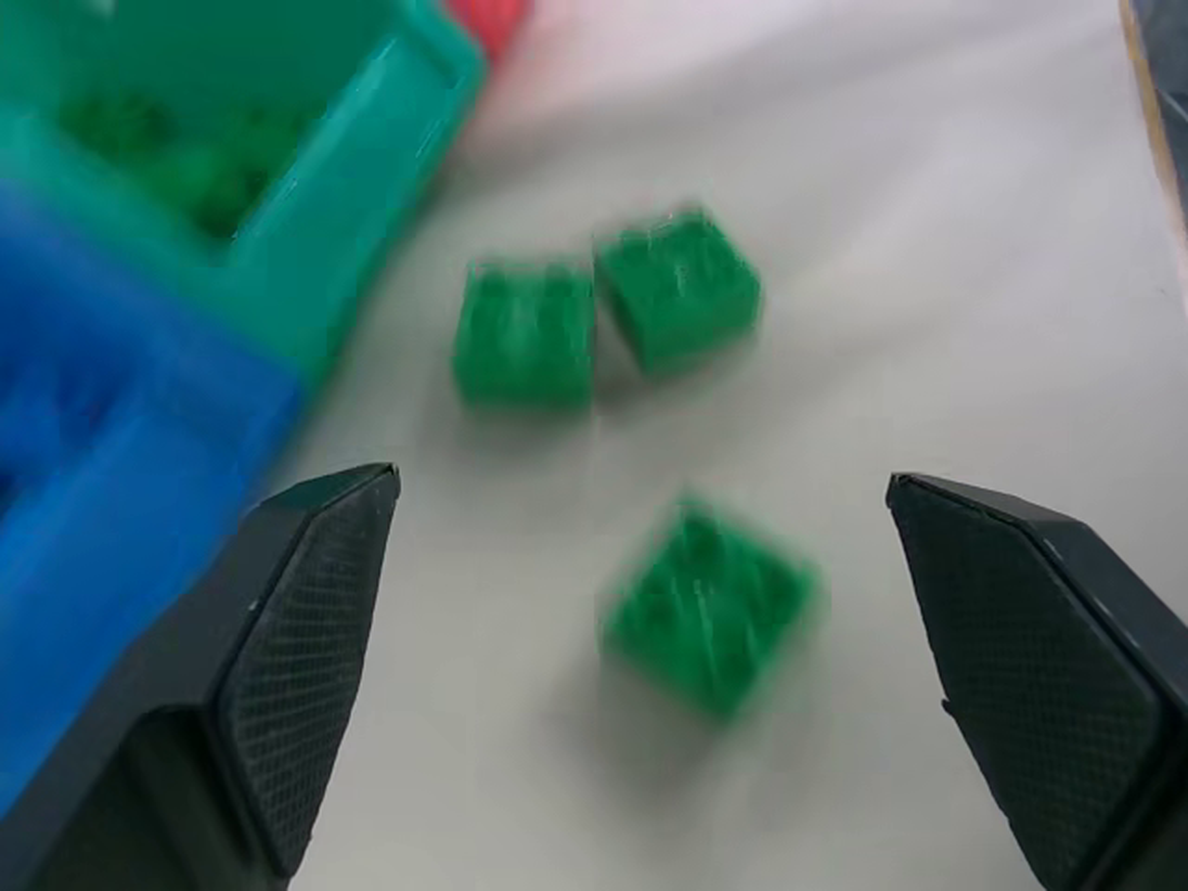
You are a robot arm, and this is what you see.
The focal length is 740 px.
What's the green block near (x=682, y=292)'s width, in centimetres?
3.3
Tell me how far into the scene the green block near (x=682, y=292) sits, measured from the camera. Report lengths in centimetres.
17.1
